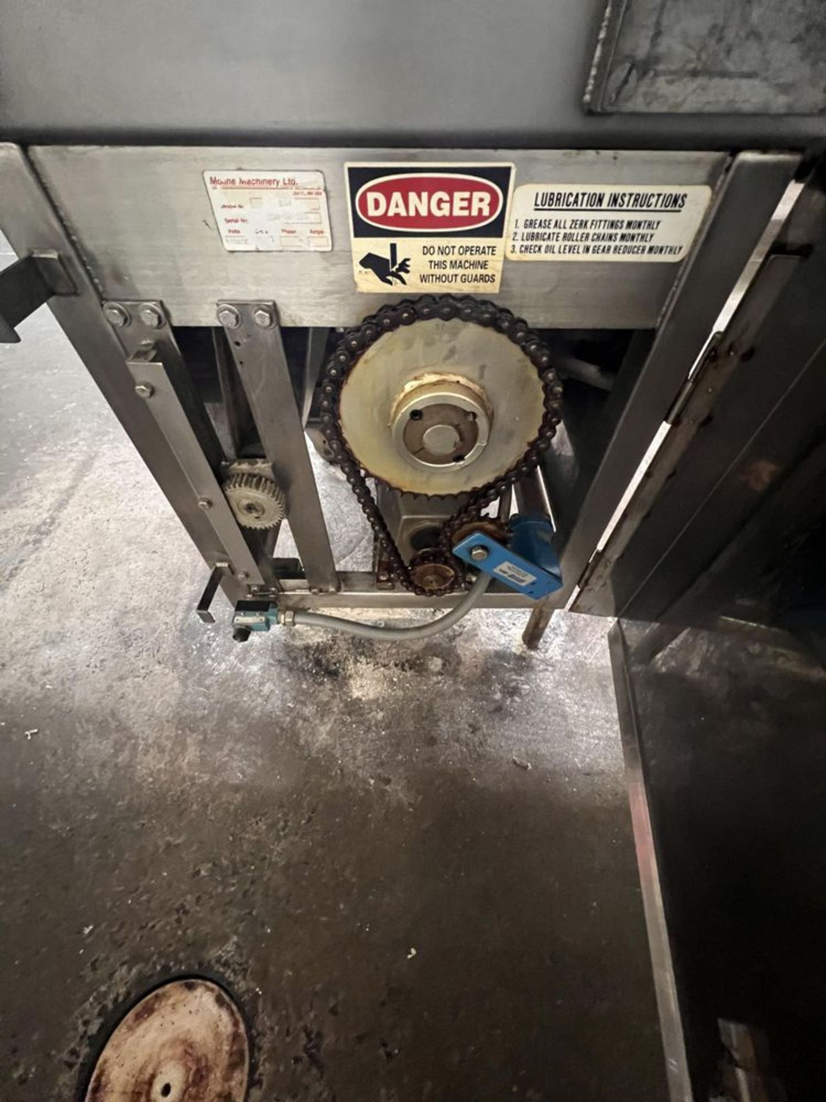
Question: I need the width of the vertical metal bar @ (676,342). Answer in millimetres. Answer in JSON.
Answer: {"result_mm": 47}

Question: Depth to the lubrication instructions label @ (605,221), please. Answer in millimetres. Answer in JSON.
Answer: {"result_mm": 637}

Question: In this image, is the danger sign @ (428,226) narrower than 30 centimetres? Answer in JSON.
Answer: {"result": true}

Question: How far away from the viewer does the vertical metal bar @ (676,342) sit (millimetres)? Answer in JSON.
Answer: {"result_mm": 724}

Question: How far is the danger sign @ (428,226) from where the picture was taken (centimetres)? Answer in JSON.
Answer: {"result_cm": 64.4}

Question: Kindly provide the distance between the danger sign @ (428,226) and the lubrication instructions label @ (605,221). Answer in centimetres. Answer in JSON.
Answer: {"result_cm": 16.3}

